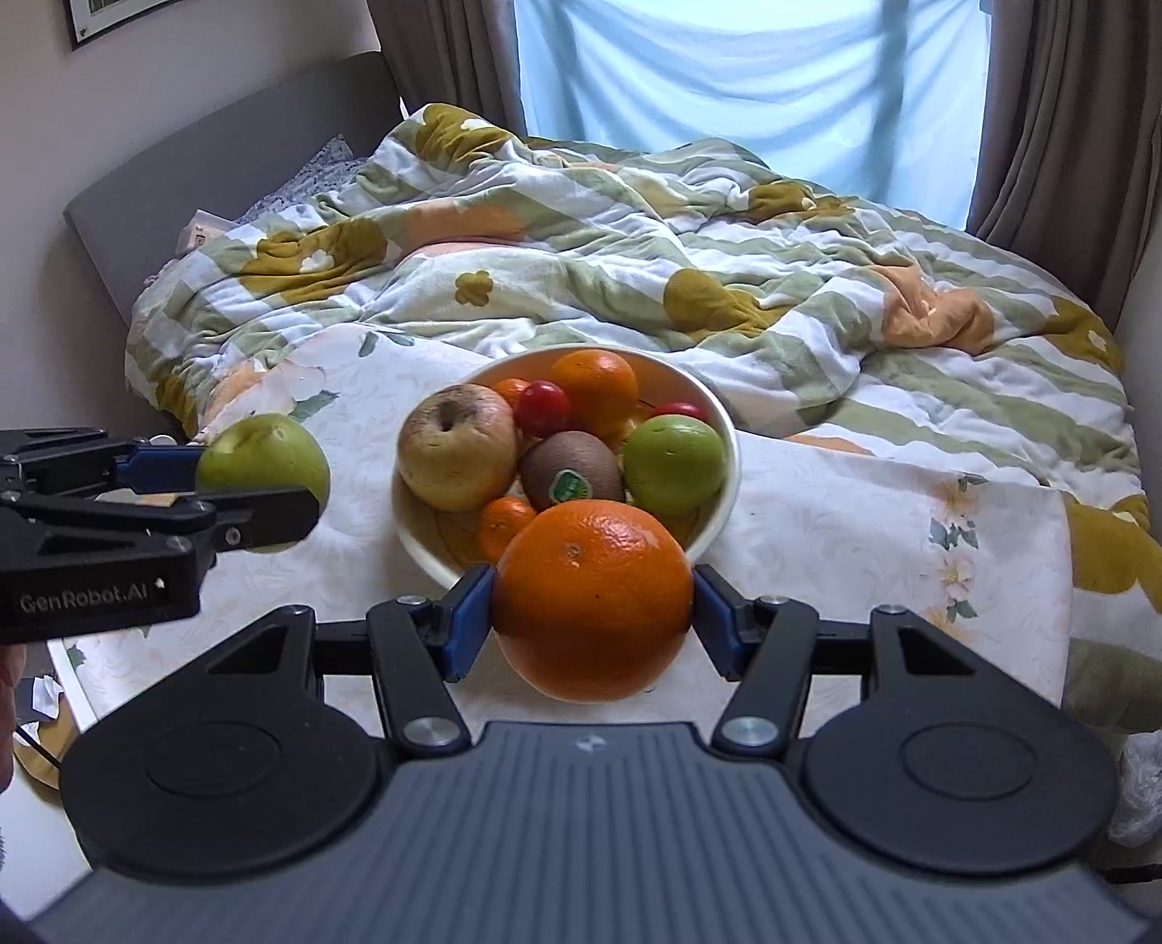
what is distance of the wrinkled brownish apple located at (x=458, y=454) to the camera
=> 27.3 cm
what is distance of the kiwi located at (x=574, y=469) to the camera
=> 27.8 cm
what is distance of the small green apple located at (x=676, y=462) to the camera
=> 27.1 cm
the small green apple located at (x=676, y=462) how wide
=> 5.3 cm
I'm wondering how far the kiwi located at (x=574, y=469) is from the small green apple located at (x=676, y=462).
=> 5.2 cm
